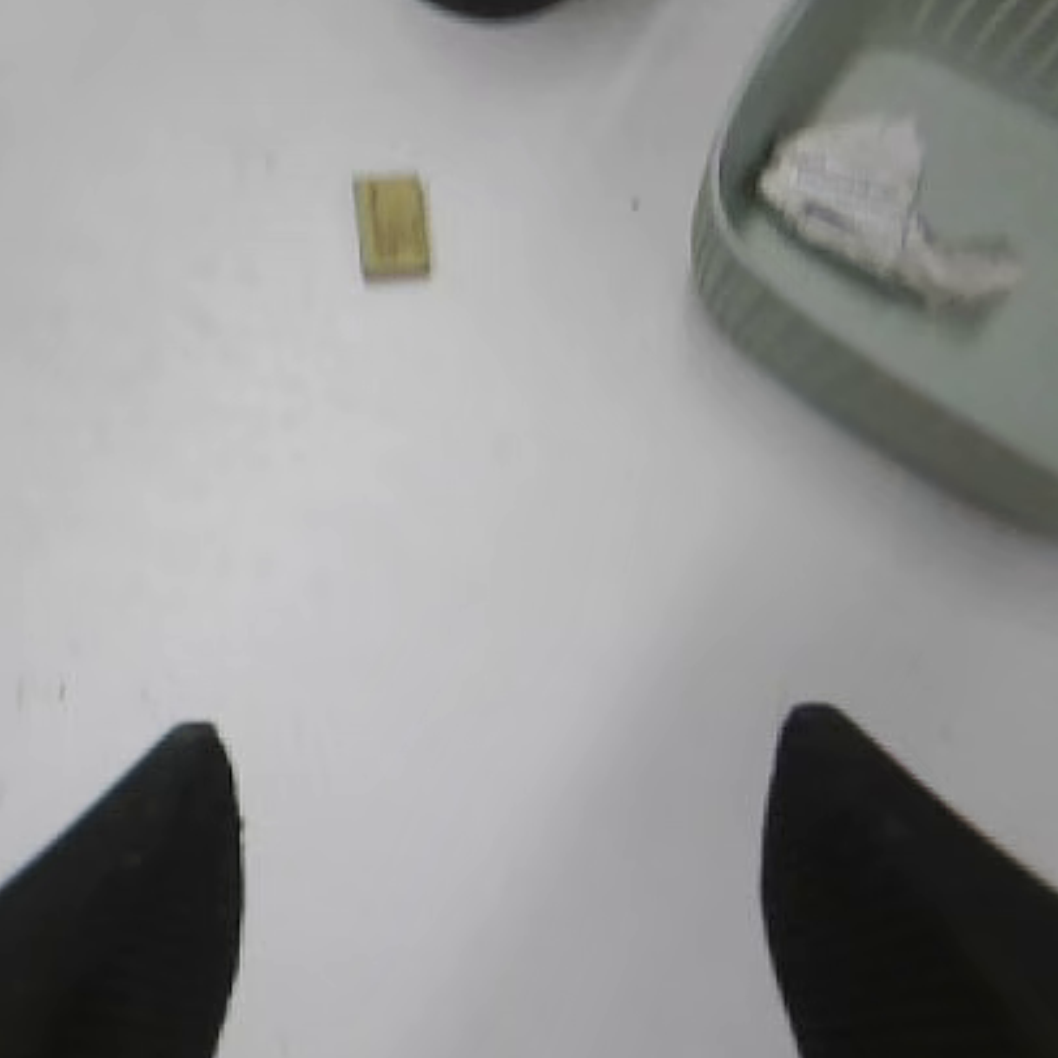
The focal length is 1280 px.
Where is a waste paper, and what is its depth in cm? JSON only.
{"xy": [884, 201], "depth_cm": 39.9}
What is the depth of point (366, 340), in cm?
41.2
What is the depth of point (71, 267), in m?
0.408
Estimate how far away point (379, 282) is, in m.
0.414
